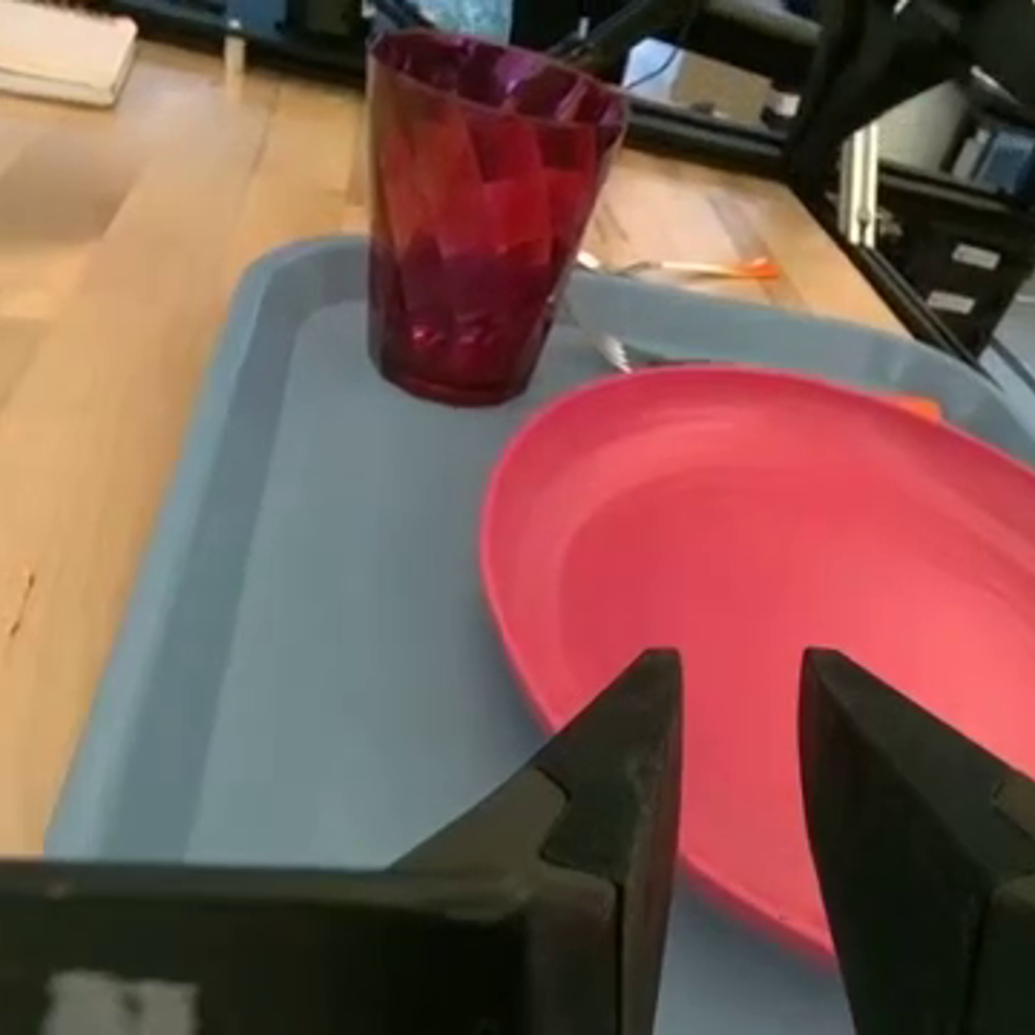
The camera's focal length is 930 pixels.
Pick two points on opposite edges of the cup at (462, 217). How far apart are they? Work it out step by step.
Physical size ≈ 7.6 cm
Edges: (372, 217), (587, 217)
Size in pixels = 587 - 372 = 215 px
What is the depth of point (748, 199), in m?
0.717
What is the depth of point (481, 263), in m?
0.322
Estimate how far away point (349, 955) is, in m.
0.036
